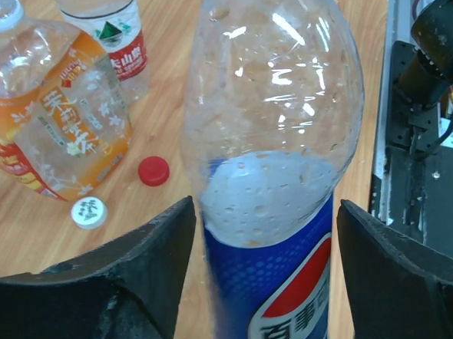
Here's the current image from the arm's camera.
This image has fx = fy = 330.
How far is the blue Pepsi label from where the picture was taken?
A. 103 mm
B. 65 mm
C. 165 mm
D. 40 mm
A
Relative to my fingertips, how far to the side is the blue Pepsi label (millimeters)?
2 mm to the right
